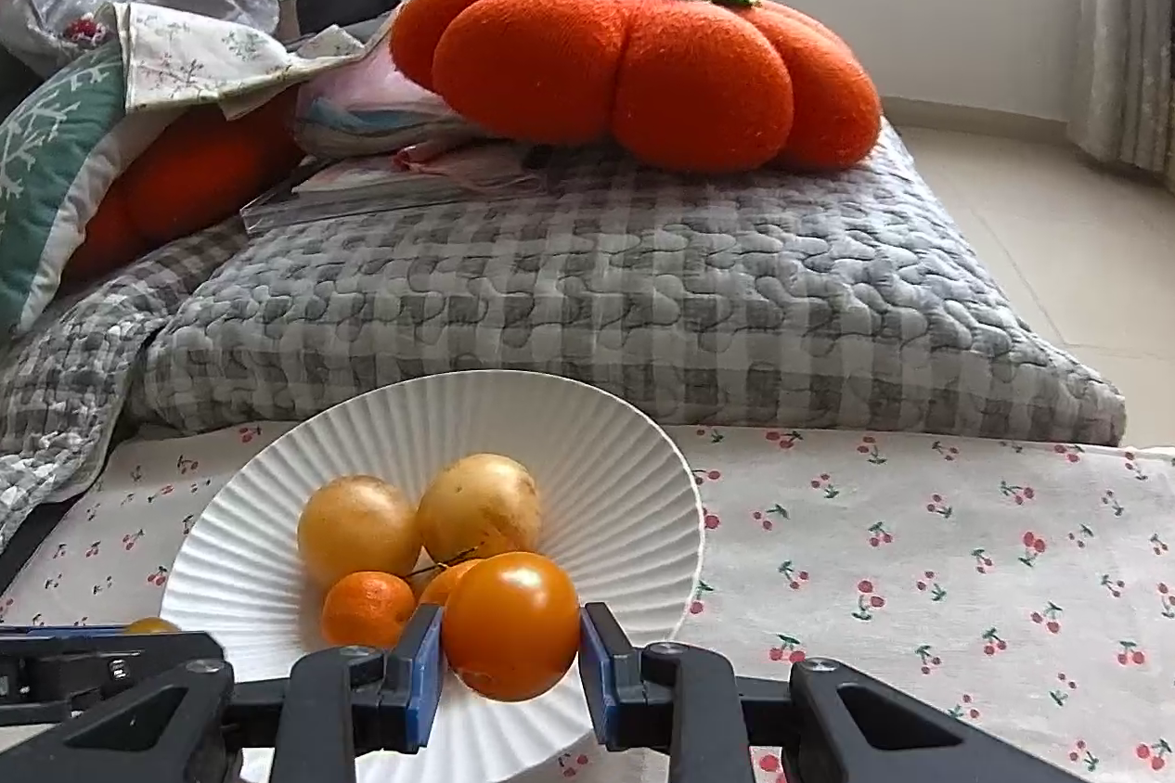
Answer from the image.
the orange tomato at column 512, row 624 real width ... 0.026 metres
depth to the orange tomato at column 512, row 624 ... 0.127 metres
